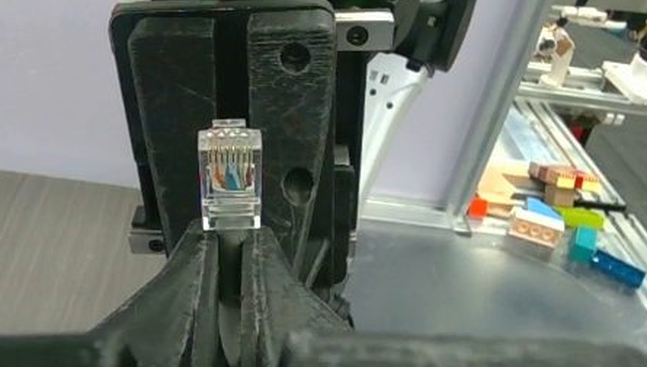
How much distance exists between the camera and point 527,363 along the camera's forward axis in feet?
0.12

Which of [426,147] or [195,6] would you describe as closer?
[195,6]

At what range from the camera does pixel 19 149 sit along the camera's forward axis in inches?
32.04

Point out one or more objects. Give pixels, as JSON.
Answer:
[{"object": "clear plug", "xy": [230, 175]}]

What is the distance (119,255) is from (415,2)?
0.53m

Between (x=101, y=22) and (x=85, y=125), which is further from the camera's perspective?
(x=85, y=125)

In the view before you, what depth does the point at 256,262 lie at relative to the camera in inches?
4.35

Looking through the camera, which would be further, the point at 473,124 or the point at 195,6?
the point at 473,124

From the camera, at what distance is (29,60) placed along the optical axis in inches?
29.32

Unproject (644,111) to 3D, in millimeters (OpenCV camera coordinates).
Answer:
(643, -148, 1361)

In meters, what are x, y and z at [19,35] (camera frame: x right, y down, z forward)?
(-0.375, -0.183, 0.726)

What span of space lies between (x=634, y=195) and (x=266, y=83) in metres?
2.98

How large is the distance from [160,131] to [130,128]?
18 mm

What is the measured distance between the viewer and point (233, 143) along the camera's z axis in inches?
5.09

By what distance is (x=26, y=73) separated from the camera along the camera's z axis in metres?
0.75

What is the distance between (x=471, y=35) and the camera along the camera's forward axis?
79.2cm

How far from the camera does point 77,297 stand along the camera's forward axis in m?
0.66
